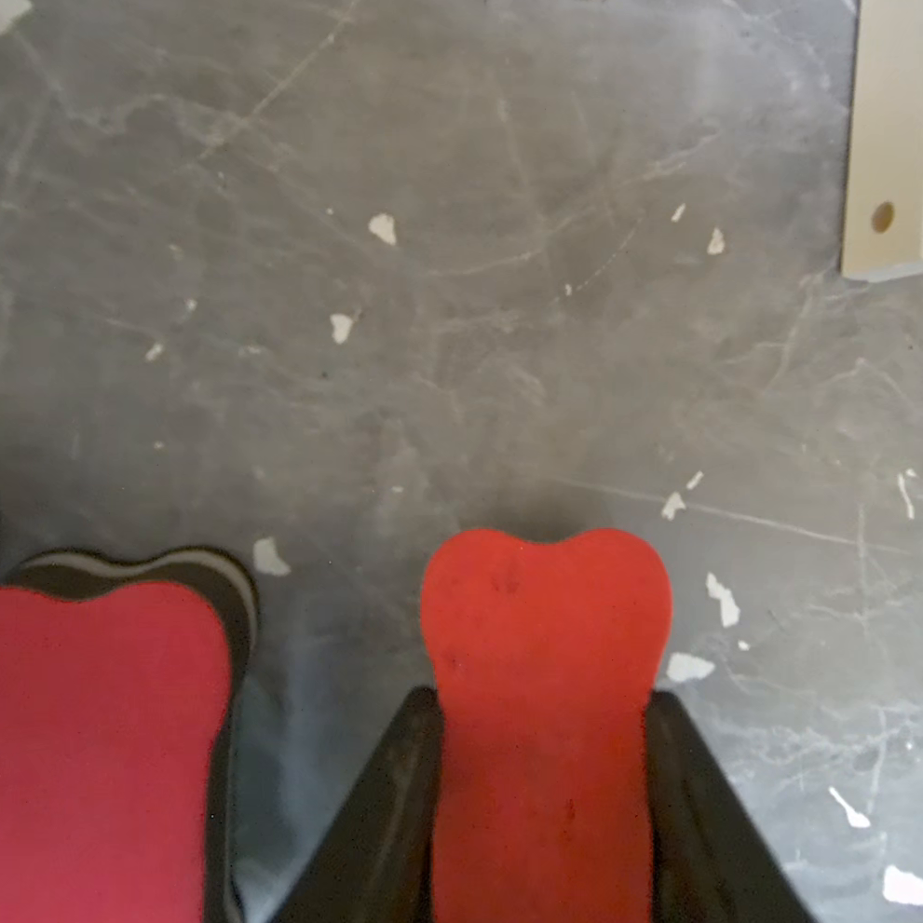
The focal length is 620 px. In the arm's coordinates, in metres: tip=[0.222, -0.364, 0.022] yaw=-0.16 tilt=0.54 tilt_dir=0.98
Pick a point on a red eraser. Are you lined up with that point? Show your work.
Red eraser: pixel (543, 634)
Going straight down, the gripper lands at: (530, 725)
Error right in the picture ≈ 0.002 m
Error up in the picture ≈ 0.014 m
Picture right, in the arm's axes = (cos(yaw), sin(yaw)) = (cos(-0.16), sin(-0.16)) = (0.987, -0.159)
Picture up, in the arm's axes = (-sin(yaw), cos(yaw)) = (0.159, 0.987)
Move = error right × picture right + error up × picture up = 0.002 × (0.987, -0.159) + 0.014 × (0.159, 0.987) = (0.004, 0.013) m
Goal = tip + move = (0.222, -0.364) + (0.004, 0.013) = (0.226, -0.351) m
Distance to move = √(0.004² + 0.013²) = 0.014 m
Lined up (within 0.02 m)? 0.014 < 0.02, so yes
